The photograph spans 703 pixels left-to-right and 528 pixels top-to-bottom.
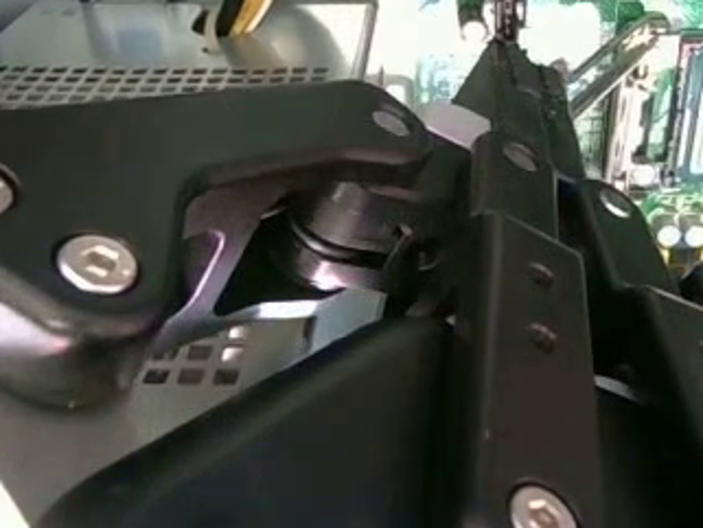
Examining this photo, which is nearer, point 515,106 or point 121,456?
point 121,456

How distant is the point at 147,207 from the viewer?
8.3cm

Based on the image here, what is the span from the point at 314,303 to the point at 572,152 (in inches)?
1.90

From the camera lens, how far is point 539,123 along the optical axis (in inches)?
5.27

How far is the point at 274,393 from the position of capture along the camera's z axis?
0.252ft

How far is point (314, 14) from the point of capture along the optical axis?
0.208m

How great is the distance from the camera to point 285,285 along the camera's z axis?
0.117m

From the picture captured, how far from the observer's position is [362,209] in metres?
0.111

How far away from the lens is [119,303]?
0.240 feet

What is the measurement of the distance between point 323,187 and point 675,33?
0.131m

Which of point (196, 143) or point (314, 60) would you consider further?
point (314, 60)

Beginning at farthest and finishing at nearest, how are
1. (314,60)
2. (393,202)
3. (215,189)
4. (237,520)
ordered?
(314,60) → (393,202) → (215,189) → (237,520)

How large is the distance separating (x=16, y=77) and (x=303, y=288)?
10.1 centimetres

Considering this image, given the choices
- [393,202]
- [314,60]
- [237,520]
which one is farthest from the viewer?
[314,60]

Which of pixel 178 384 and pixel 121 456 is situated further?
pixel 178 384

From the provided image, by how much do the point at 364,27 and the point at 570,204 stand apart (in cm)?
9.7

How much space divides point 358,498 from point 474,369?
0.050ft

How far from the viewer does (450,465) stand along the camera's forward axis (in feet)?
0.232

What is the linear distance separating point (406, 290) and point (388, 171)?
0.050 ft

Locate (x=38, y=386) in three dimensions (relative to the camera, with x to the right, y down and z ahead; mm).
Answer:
(-25, 10, 74)

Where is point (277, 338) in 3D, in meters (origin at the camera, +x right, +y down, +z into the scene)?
(-0.009, 0.009, 0.117)

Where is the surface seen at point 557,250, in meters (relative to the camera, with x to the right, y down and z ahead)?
(0.024, -0.001, 0.099)

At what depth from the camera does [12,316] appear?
0.231 feet
